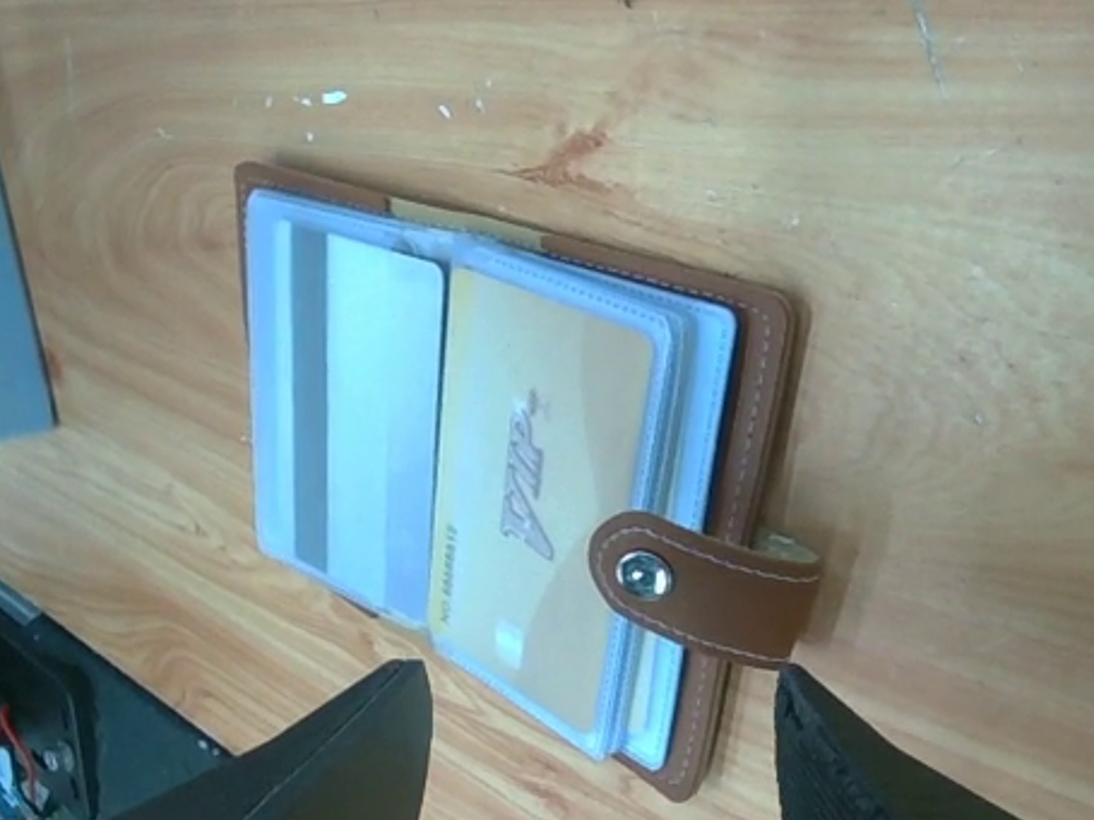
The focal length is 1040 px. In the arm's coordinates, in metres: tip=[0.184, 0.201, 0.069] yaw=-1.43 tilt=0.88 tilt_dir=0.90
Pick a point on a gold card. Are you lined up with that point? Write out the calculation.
Gold card: at (547, 364)
Going straight down, the gripper lands at: (719, 628)
Gap right in the image ≈ -0.046 m
Gap up in the image ≈ 0.041 m
Image right, in the arm's axes = (cos(yaw), sin(yaw)) = (cos(-1.43), sin(-1.43)) = (0.140, -0.990)
Image up, in the arm's axes = (-sin(yaw), cos(yaw)) = (0.990, 0.140)
Move = gap right × image right + gap up × image up = -0.046 × (0.140, -0.990) + 0.041 × (0.990, 0.140) = (0.034, 0.051) m
Target = tip + move = (0.184, 0.201) + (0.034, 0.051) = (0.218, 0.252) m
Length of the move = √(0.034² + 0.051²) = 0.061 m
Lined up (within 0.02 m)? 0.061 ≥ 0.02, so no
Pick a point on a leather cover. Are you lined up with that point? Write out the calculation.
Leather cover: at (773, 328)
Going straight down, the gripper lands at: (719, 628)
Gap right in the image ≈ -0.001 m
Gap up in the image ≈ 0.049 m
Image right, in the arm's axes = (cos(yaw), sin(yaw)) = (cos(-1.43), sin(-1.43)) = (0.140, -0.990)
Image up, in the arm's axes = (-sin(yaw), cos(yaw)) = (0.990, 0.140)
Move = gap right × image right + gap up × image up = -0.001 × (0.140, -0.990) + 0.049 × (0.990, 0.140) = (0.048, 0.008) m
Target = tip + move = (0.184, 0.201) + (0.048, 0.008) = (0.232, 0.209) m
Length of the move = √(0.048² + 0.008²) = 0.049 m
Lined up (within 0.02 m)? 0.049 ≥ 0.02, so no
